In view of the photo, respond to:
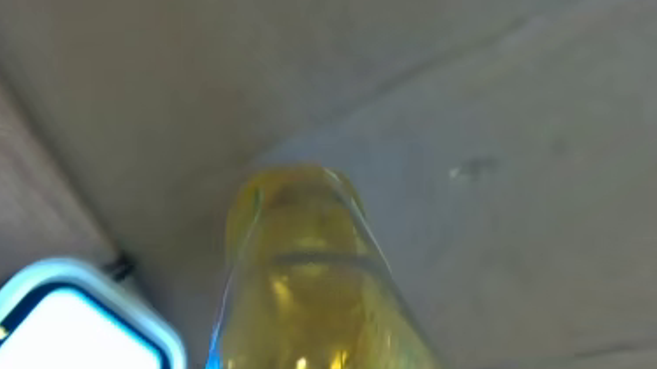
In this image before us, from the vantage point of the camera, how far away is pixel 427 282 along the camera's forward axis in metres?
0.266

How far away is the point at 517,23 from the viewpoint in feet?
0.672

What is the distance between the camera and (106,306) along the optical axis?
0.236 meters

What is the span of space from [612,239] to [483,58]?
0.087 meters

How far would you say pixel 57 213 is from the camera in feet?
1.085

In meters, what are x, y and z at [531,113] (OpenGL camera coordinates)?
(0.077, 0.027, -0.214)

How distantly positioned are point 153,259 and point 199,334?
5.7 centimetres

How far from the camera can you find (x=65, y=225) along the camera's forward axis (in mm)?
331

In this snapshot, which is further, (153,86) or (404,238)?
(153,86)

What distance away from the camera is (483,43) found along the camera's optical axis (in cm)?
21.3

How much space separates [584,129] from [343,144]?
101mm

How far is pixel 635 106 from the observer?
0.197 m

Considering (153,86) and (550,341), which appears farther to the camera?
(153,86)

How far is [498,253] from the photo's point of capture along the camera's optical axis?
243mm

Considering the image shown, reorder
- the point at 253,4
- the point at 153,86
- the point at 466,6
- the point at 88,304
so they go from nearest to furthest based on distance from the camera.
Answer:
the point at 466,6 < the point at 88,304 < the point at 253,4 < the point at 153,86

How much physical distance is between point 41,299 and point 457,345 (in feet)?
0.607

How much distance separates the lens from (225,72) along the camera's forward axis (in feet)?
0.897

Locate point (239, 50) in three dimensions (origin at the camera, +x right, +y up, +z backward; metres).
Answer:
(-0.040, 0.061, -0.265)

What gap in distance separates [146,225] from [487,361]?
0.209 meters

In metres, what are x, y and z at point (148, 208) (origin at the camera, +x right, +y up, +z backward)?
(-0.105, -0.014, -0.336)

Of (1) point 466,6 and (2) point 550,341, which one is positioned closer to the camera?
(1) point 466,6

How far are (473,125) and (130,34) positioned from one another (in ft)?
0.582

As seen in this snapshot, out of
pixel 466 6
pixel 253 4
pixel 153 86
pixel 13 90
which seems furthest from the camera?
pixel 13 90
